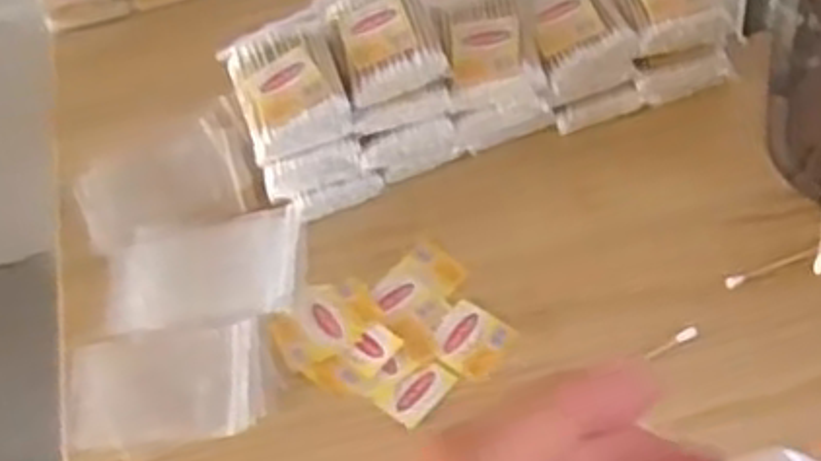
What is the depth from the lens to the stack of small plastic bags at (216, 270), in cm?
70.4
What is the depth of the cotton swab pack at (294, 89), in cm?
68.9
